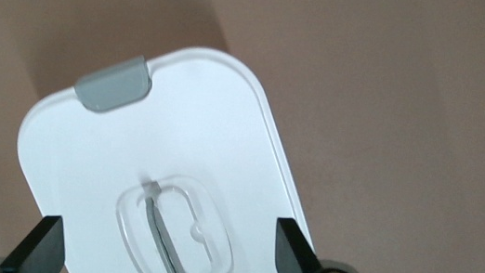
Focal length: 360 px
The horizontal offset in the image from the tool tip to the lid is 0.021 m to the left.
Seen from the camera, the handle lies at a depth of 0.321 m.
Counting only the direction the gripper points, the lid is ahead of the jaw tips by 0.154 m.
